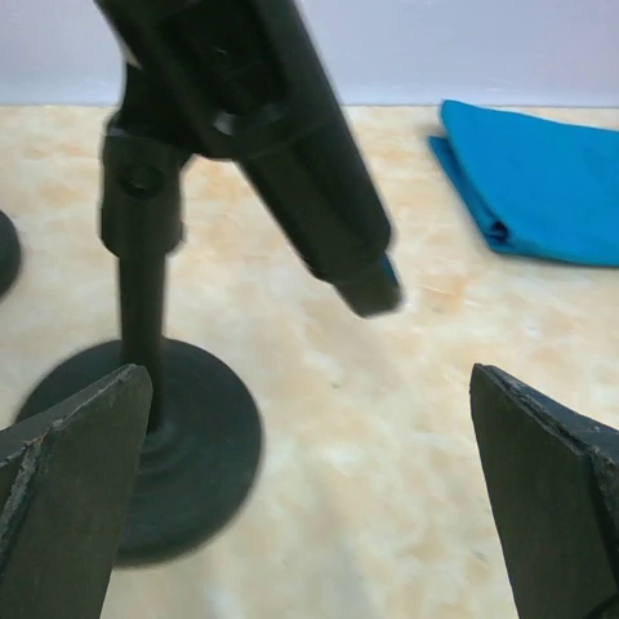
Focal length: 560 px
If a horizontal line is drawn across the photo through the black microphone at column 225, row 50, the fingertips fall below it.
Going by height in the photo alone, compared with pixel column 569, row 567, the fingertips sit higher.
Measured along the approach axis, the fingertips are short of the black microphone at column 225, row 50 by 0.039 m.
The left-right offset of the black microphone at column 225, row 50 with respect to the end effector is 0.018 m left.
